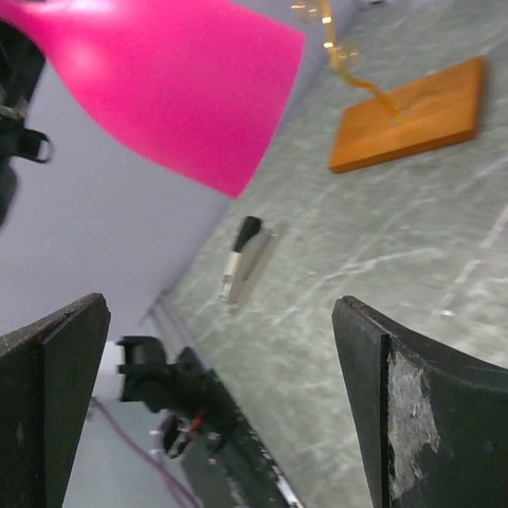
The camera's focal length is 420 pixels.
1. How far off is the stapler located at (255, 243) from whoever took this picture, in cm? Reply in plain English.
Roughly 67.5 centimetres from the viewpoint.
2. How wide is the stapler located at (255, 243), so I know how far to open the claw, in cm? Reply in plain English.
Probably around 6.2 centimetres.
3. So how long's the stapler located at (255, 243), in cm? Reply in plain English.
close to 13.6 centimetres
